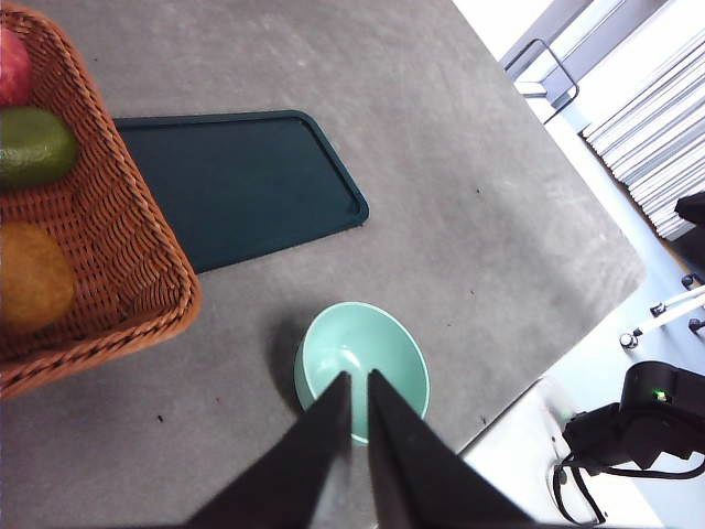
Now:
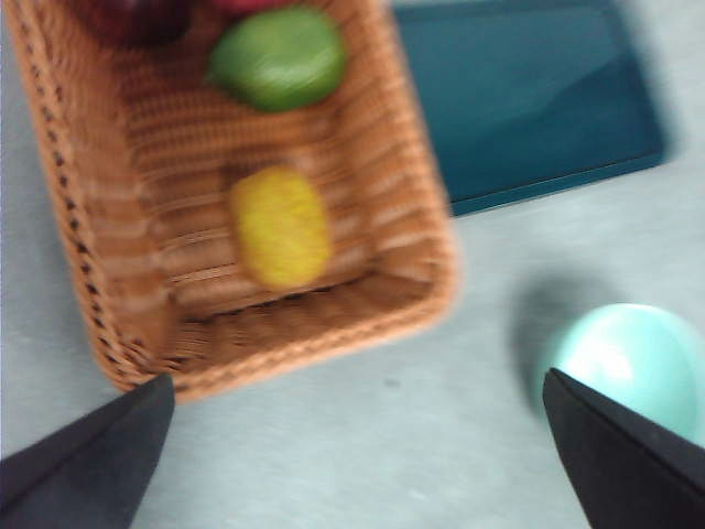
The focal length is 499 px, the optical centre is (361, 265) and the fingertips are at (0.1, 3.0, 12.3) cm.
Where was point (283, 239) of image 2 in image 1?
[22, 275]
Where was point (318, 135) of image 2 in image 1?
[61, 211]
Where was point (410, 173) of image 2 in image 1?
[143, 221]
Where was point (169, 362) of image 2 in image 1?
out of view
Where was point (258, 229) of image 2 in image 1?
out of view
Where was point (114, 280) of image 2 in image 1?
out of view
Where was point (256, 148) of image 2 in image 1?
out of view
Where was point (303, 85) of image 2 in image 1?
[36, 160]
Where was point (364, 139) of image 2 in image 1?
[101, 206]
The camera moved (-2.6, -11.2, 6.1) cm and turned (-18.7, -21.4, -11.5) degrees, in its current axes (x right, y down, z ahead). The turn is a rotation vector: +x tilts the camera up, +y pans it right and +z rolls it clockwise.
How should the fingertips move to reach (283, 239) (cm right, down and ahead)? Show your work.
In image 1: (22, 275)
Lens distortion: small
With the camera's turn undone = (22, 275) rotated by (18.7, 21.4, 11.5) degrees = (255, 73)
Shift in y = 73 - 239 = -166 px
Pixels from centre = 73 - 265 = -192 px
Depth = (focal length * move down - pixels from centre * move ahead) / shift = (499 * (-11.2) - (-192) * 6.1) / (-166) = (-5588.8 - (-1171.2)) / (-166) = -4417.6 / (-166) = 26.6 cm
Right of the camera = (x - centre x) * depth / focal length = (283 - 361) * 26.6 / 499 = -4.2 cm
Down from the camera = (y - centre y) * depth / focal length = (239 - 265) * 26.6 / 499 = -1.4 cm
Offset = (right, down, depth) - fingertips = (-4.2, -1.4, 26.6) - (0.1, 3.0, 12.3) = (-4.3, -4.4, 14.3) cm
Between the fingers? no
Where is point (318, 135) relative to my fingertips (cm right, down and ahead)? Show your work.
In image 1: (61, 211)
Lens distortion: small
With the camera's turn undone = (61, 211) rotated by (18.7, 21.4, 11.5) degrees = (291, 12)
Shift in y = 12 - 135 = -123 px
Pixels from centre = 12 - 265 = -253 px
Depth = (focal length * move down - pixels from centre * move ahead) / shift = (499 * (-11.2) - (-253) * 6.1) / (-123) = (-5588.8 - (-1543.3)) / (-123) = -4045.5 / (-123) = 32.9 cm
Right of the camera = (x - centre x) * depth / focal length = (318 - 361) * 32.9 / 499 = -2.8 cm
Down from the camera = (y - centre y) * depth / focal length = (135 - 265) * 32.9 / 499 = -8.6 cm
Offset = (right, down, depth) - fingertips = (-2.8, -8.6, 32.9) - (0.1, 3.0, 12.3) = (-2.9, -11.6, 20.6) cm
Between the fingers? no
